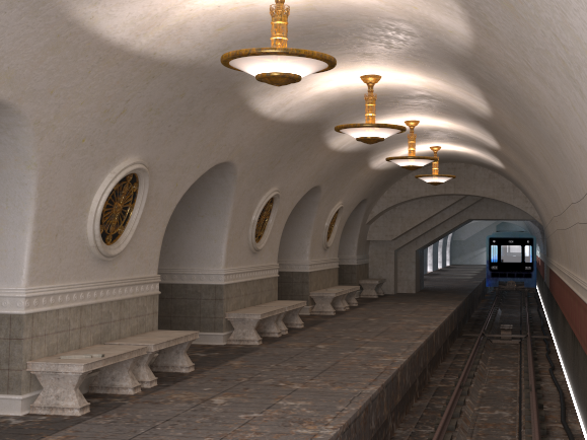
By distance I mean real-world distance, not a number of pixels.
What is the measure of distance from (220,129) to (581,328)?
18.5 ft

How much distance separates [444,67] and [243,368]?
4794mm

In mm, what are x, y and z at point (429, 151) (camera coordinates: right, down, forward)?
(3497, -1759, 22918)

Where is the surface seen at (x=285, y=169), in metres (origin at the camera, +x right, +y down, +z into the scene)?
(-0.14, -0.91, 16.21)

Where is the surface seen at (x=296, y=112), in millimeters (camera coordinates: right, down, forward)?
(48, -1646, 13659)

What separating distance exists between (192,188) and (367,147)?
19.2 feet

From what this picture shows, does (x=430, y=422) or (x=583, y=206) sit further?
(x=430, y=422)

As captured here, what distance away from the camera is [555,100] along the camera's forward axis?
6.96m

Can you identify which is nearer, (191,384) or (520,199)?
(191,384)

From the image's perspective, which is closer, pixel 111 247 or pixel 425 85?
pixel 111 247

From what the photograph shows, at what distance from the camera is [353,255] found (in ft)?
87.0

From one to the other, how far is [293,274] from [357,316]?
1800mm

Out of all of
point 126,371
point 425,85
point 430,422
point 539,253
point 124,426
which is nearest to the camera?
point 124,426

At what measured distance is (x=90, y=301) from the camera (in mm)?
10357

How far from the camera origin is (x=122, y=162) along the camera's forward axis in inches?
406

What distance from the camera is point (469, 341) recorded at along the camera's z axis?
24.5 m

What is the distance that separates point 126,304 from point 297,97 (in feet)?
12.6

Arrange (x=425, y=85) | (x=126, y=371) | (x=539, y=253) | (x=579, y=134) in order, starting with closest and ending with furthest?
(x=579, y=134) → (x=126, y=371) → (x=425, y=85) → (x=539, y=253)

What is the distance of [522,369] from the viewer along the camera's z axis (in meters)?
19.2

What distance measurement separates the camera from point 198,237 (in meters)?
15.0

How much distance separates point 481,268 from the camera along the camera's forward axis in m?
55.1

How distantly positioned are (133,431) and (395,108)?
28.9 feet

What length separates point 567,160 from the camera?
348 inches
